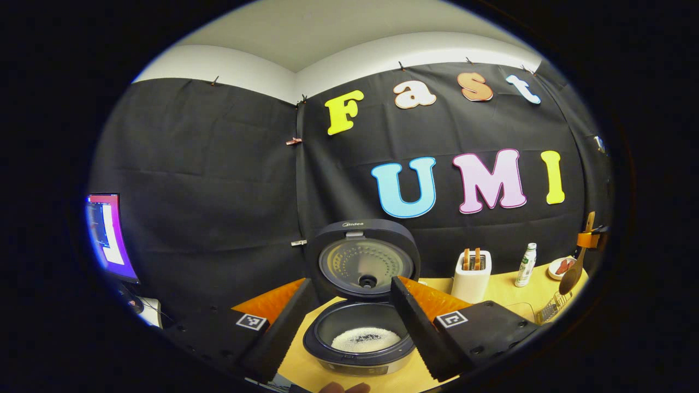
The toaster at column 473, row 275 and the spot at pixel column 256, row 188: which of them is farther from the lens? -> The spot at pixel column 256, row 188.
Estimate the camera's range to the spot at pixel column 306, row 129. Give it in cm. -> Approx. 114.1 centimetres.
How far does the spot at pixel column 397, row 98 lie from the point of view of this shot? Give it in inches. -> Approx. 32.7 inches.
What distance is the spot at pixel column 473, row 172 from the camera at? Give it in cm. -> Approx. 65.5 centimetres.
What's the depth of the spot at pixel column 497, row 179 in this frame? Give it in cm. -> Approx. 58.4 centimetres.
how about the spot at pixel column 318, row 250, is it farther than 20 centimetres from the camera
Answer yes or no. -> Yes.
